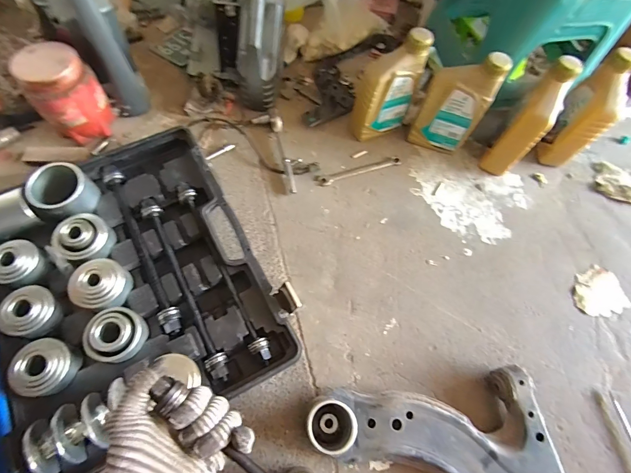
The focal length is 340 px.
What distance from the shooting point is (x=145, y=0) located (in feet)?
2.834

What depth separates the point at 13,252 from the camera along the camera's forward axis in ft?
1.650

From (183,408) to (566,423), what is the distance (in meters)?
0.597

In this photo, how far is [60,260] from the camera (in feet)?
1.757

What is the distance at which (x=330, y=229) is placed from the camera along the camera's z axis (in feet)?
2.197

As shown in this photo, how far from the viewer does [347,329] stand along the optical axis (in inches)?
23.11

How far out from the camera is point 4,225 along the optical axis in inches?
21.10

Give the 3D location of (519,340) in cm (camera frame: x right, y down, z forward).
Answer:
(36.2, 18.5, 60.6)

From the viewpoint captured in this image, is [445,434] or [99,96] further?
[99,96]

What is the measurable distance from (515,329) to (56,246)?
2.629 ft

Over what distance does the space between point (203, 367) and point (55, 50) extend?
0.617 metres

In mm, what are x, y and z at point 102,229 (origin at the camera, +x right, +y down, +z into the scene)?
(-355, -11, 550)

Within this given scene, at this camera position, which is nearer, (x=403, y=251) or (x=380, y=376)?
(x=380, y=376)

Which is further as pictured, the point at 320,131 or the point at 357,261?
the point at 320,131

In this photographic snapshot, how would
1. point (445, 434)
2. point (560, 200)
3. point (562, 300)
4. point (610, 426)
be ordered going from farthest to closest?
1. point (560, 200)
2. point (562, 300)
3. point (610, 426)
4. point (445, 434)

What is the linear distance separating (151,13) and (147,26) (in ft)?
0.170

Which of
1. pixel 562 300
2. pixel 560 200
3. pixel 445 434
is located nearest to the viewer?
pixel 445 434

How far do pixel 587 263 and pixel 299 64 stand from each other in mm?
788

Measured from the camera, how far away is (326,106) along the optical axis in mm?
797

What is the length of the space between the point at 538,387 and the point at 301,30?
926 mm

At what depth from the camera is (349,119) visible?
30.14 inches

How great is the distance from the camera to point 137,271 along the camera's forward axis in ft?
1.868

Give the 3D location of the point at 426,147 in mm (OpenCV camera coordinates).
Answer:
(250, -203, 775)
